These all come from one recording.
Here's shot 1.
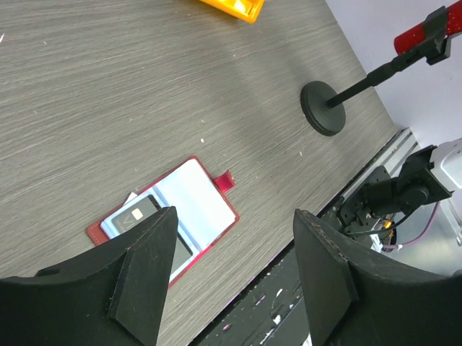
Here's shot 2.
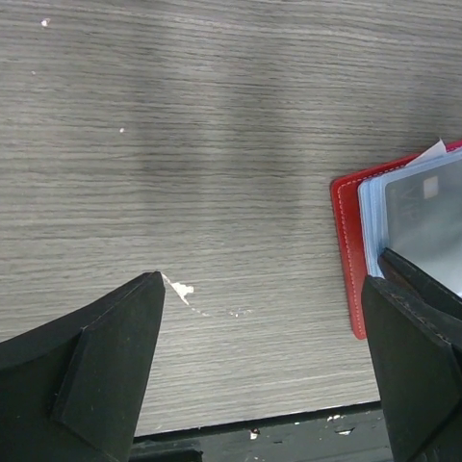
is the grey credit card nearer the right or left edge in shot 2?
right
